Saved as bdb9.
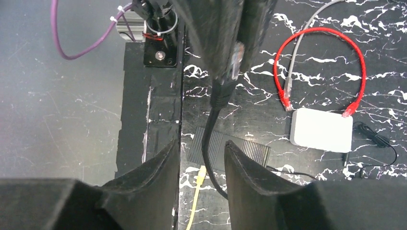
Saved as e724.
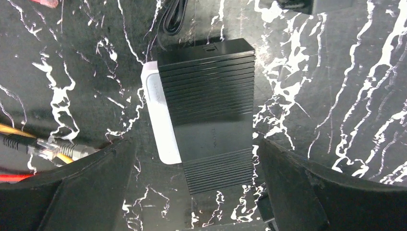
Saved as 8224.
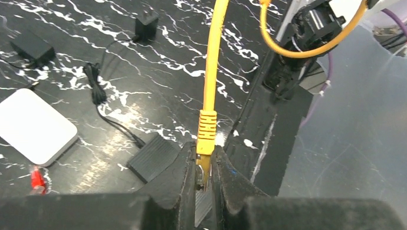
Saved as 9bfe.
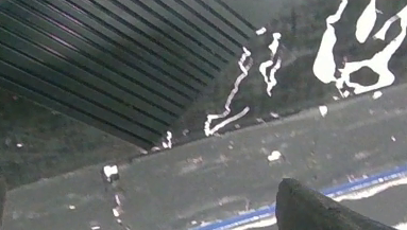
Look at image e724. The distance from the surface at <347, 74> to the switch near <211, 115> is 6.3 in.
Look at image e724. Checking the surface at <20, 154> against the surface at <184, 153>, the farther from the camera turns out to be the surface at <20, 154>.
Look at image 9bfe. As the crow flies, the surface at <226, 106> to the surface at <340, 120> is 2.4 in.
